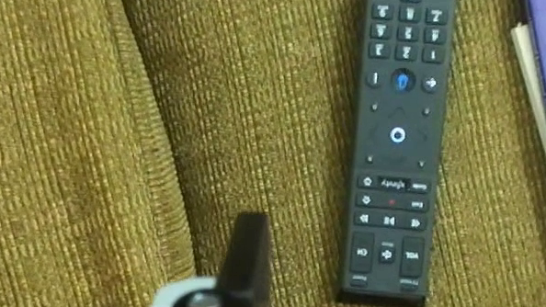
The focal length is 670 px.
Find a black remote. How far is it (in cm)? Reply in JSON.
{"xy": [410, 17], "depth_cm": 33.1}
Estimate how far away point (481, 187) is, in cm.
35.5
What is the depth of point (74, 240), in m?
0.313
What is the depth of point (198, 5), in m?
0.352
